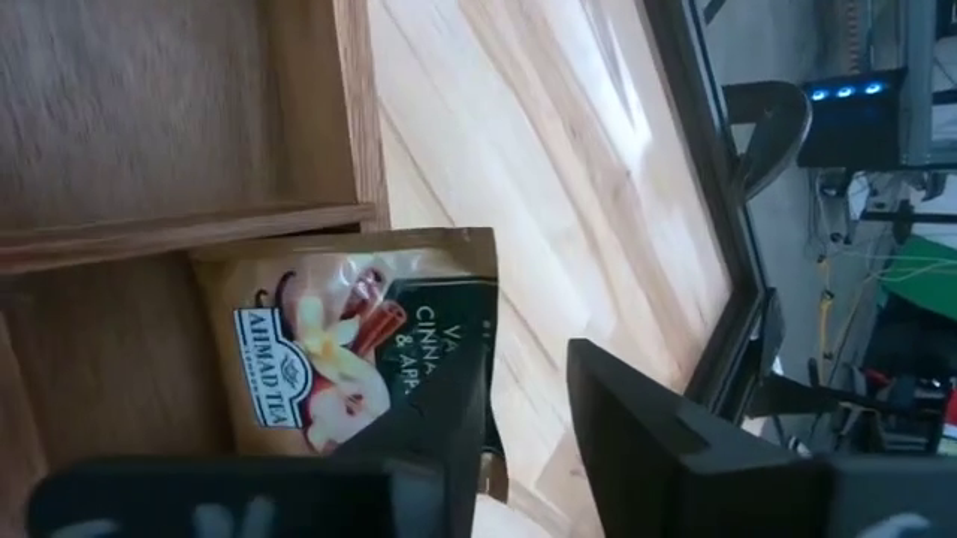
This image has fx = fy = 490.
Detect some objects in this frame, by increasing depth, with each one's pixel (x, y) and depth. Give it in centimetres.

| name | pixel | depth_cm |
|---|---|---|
| tea bag packet | [317, 336] | 11.2 |
| wooden box | [135, 135] | 11.5 |
| black chair | [781, 112] | 32.7 |
| black electronic device | [856, 124] | 266.4 |
| green fabric | [930, 286] | 353.8 |

